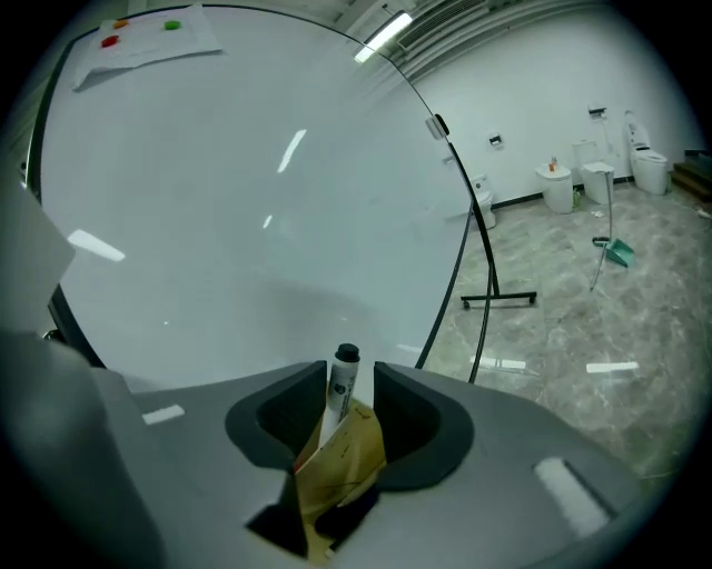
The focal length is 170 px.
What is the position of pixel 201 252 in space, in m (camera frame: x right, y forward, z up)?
(-0.105, 0.091, 0.020)

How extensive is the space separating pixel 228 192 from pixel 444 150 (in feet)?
2.81

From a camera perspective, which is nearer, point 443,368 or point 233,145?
point 233,145

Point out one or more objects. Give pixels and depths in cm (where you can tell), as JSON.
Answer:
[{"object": "large whiteboard", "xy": [223, 199], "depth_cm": 10.2}, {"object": "white marker", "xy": [342, 383]}]

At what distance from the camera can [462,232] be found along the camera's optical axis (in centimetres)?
49.1

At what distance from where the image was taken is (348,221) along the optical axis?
0.18m

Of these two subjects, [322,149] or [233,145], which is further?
[322,149]

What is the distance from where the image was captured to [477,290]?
1368 millimetres

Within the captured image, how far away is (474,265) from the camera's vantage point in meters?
1.63

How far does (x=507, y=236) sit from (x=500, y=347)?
5.153 ft

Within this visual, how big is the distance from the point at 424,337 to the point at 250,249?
0.870 feet

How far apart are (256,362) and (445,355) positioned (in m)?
1.34

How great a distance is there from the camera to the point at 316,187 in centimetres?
15.9

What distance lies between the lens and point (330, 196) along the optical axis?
0.558ft

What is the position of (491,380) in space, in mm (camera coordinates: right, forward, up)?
(850, 790, -617)

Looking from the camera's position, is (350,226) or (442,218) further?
(442,218)

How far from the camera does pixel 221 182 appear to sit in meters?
0.10

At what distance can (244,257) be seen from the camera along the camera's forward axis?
0.11 metres
